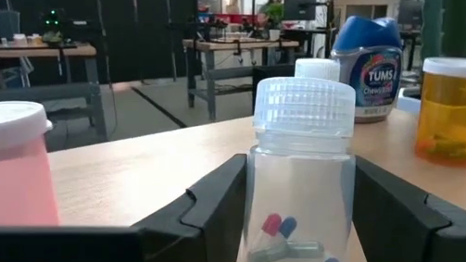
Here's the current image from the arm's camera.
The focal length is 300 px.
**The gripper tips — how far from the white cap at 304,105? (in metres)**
roughly 0.03 metres

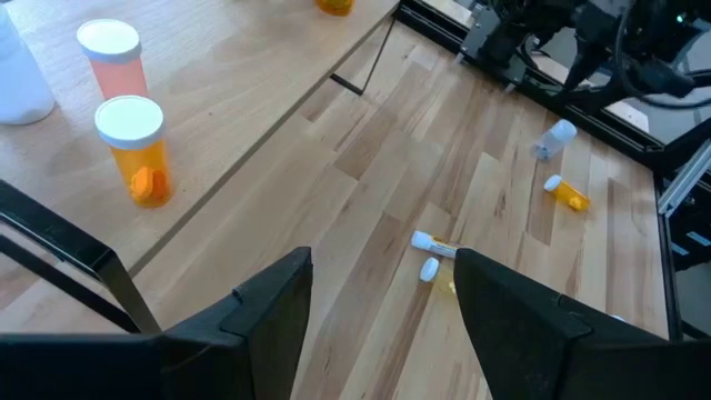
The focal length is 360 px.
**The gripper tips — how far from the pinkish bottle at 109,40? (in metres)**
roughly 0.18 metres

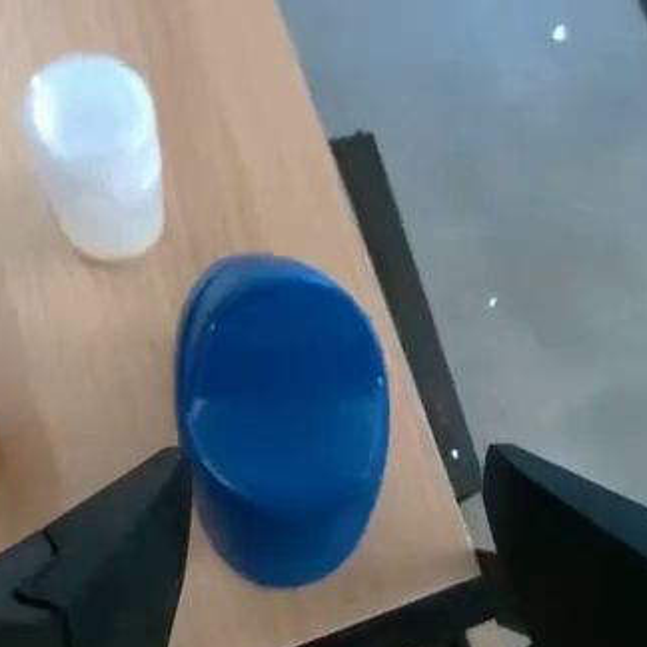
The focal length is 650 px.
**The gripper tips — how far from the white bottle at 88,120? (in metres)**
roughly 0.10 metres

